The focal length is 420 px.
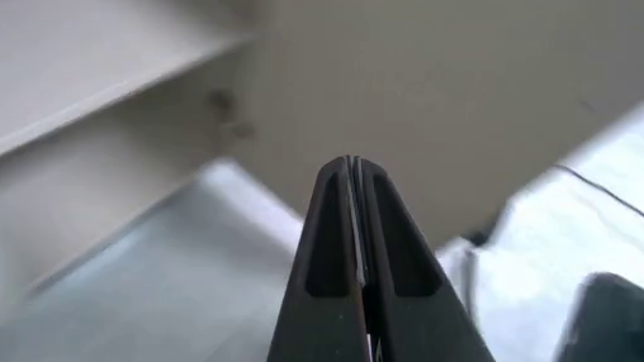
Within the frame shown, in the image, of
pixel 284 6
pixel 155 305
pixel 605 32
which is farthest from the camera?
pixel 155 305

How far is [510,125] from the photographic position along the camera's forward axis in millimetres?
447

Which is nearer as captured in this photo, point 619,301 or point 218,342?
point 619,301

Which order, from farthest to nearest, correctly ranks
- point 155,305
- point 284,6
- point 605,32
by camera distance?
point 155,305 > point 284,6 > point 605,32

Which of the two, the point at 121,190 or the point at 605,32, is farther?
the point at 121,190

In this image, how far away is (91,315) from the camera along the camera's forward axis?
64.8cm

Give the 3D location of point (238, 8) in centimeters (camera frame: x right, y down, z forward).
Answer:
(-11.3, -23.4, 56.4)

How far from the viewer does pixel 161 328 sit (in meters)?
0.680

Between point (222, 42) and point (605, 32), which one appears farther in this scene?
point (222, 42)

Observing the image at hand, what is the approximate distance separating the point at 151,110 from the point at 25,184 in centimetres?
23.7

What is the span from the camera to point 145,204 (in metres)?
0.674

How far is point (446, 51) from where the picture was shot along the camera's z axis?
0.441 m

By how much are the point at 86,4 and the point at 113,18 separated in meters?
0.031

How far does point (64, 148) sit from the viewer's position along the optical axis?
65.6 centimetres

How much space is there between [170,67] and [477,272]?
2.529 ft

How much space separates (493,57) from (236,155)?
1.532 ft

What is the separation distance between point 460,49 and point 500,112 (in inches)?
3.11

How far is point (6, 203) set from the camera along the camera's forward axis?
1.911 ft

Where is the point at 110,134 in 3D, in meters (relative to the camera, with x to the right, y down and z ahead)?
(-0.359, -0.078, 0.701)

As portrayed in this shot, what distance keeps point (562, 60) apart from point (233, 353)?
0.646 metres

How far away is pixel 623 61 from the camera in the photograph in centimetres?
35.6

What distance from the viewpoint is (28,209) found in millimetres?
592

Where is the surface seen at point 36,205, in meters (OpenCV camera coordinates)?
(-0.419, 0.037, 0.599)
